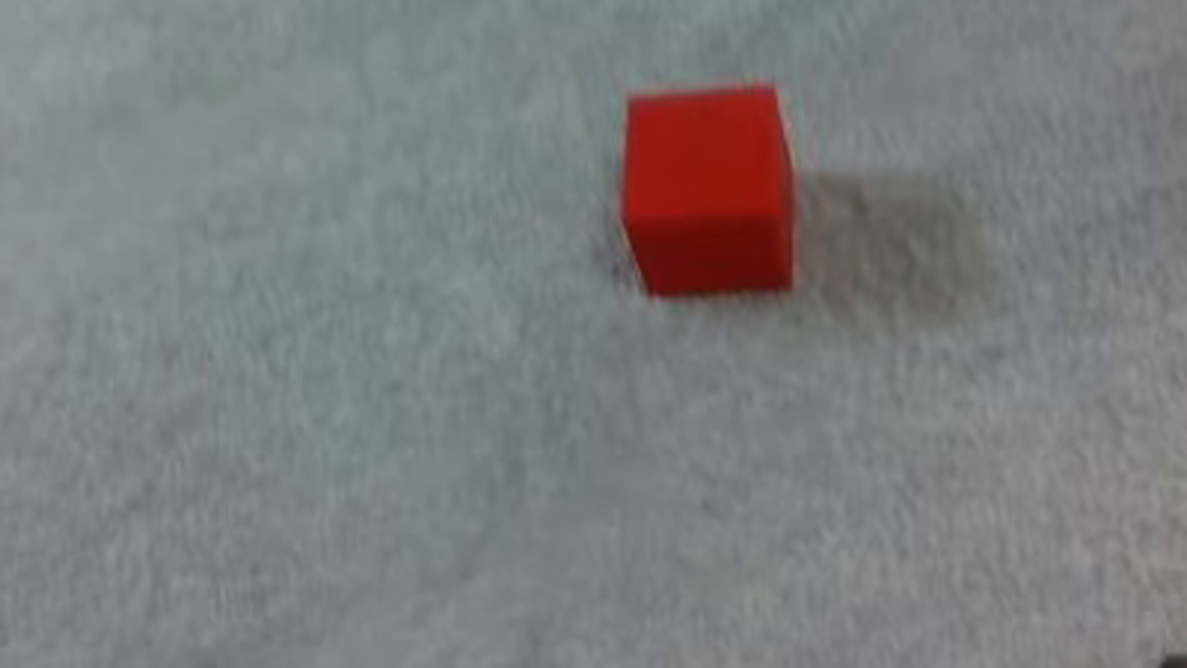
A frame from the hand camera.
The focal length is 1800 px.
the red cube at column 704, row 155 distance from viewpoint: 45.1 cm
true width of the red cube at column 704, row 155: 4.1 cm
